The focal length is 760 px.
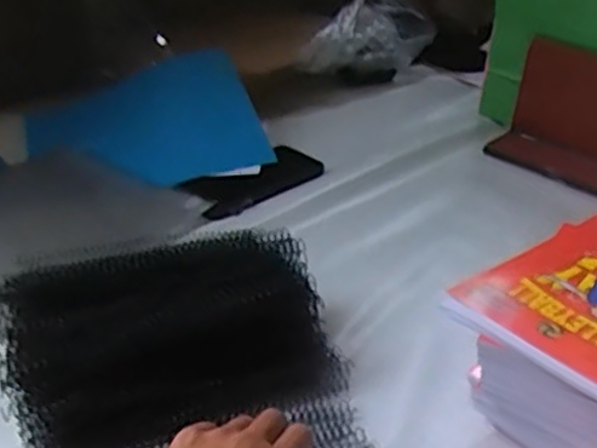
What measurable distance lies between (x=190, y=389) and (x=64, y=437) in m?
0.09

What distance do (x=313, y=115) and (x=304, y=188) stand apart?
21.4 cm

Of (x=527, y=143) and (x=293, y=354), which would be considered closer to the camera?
(x=293, y=354)

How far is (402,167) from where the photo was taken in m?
0.92

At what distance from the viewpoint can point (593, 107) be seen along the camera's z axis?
914 millimetres

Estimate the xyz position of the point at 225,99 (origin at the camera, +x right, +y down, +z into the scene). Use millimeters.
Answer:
(-89, -154, 952)

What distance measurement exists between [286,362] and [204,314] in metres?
0.08

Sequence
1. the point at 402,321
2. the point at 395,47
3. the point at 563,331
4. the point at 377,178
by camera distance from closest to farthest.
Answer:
the point at 563,331 → the point at 402,321 → the point at 377,178 → the point at 395,47

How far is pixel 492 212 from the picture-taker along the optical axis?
2.833ft

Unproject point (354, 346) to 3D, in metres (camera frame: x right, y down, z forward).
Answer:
(0.047, 0.104, 0.643)

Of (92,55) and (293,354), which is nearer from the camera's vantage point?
(293,354)

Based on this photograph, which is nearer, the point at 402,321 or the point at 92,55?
the point at 402,321

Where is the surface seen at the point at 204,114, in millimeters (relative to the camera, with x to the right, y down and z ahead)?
(-115, -134, 943)

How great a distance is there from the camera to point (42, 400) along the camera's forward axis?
0.53m

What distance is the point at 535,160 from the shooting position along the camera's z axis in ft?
3.05

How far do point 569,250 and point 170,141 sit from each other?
505 millimetres

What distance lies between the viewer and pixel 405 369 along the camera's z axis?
63.2 cm

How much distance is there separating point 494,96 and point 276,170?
0.33 m

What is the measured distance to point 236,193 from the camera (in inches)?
33.32

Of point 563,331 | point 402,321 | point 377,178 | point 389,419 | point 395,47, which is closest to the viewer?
point 563,331

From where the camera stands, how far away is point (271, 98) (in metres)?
1.07

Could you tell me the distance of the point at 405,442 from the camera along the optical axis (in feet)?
1.81

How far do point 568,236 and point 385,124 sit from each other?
45.3cm
